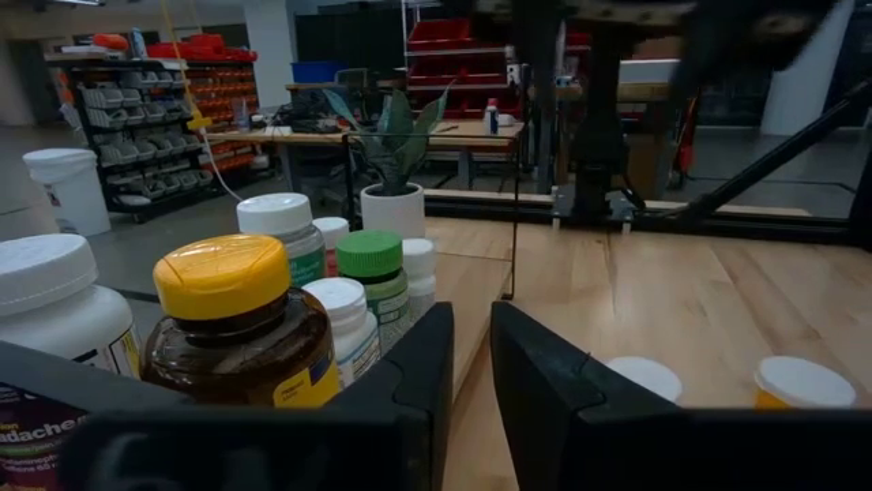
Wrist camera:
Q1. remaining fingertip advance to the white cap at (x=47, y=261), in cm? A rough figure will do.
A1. 7 centimeters or so.

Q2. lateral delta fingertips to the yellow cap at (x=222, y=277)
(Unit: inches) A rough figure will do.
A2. Should be 3 inches left.

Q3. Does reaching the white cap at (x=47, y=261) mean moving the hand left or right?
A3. Left, I think.

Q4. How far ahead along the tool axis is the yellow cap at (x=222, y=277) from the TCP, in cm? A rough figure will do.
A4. That'd be 4 centimeters.

